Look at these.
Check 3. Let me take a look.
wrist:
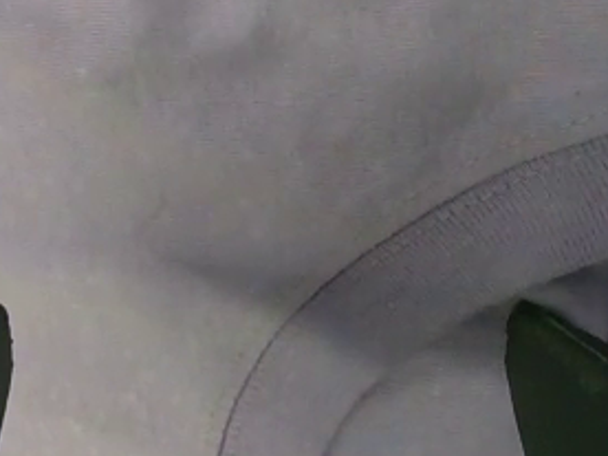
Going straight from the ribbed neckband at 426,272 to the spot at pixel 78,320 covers 8 centimetres.
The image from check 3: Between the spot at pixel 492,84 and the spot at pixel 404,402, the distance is 6 centimetres.
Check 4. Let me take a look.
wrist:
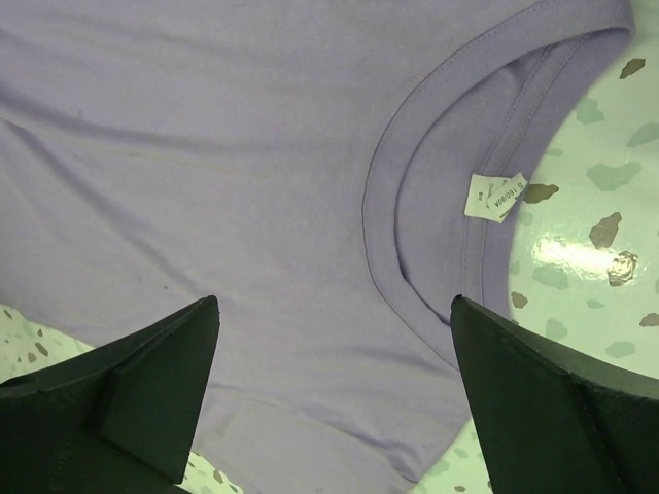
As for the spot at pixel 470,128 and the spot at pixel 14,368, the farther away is the spot at pixel 14,368.
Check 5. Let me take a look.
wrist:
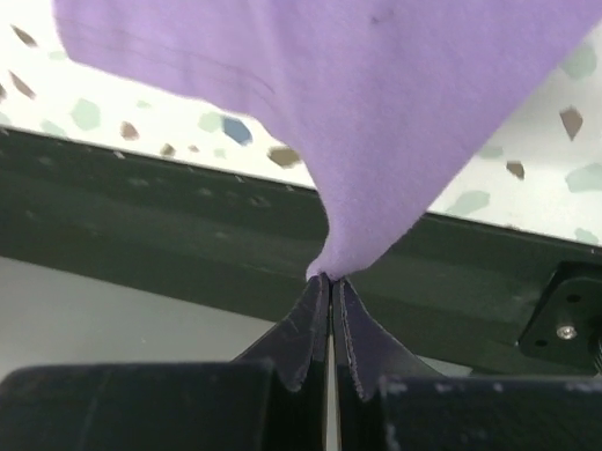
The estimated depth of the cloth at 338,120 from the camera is 18 centimetres.
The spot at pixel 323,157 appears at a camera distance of 19 centimetres.
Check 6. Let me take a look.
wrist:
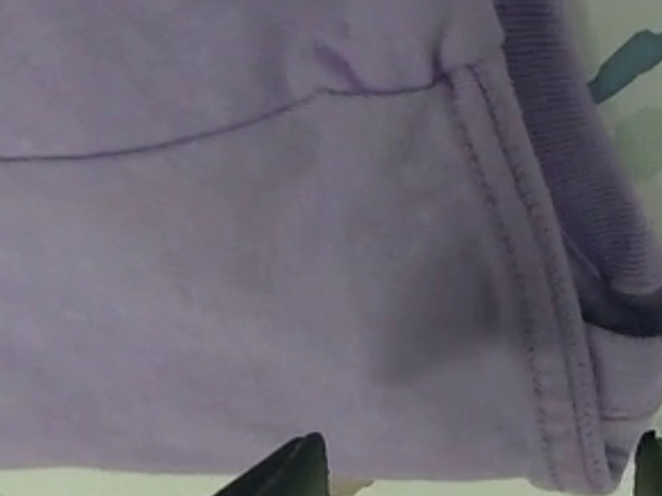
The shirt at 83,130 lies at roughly 16 centimetres from the camera.
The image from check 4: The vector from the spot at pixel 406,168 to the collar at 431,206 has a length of 3 centimetres.
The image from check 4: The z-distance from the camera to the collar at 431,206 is 24 centimetres.
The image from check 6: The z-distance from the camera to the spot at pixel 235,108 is 15 centimetres.
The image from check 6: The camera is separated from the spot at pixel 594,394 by 15 centimetres.
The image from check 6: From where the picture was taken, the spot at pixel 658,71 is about 14 centimetres away.
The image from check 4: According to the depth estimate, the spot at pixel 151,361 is 9 centimetres from the camera.
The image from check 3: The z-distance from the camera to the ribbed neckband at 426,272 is 15 centimetres.
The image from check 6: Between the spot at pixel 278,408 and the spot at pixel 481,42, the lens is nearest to the spot at pixel 481,42.
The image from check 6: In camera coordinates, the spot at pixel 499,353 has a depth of 16 centimetres.
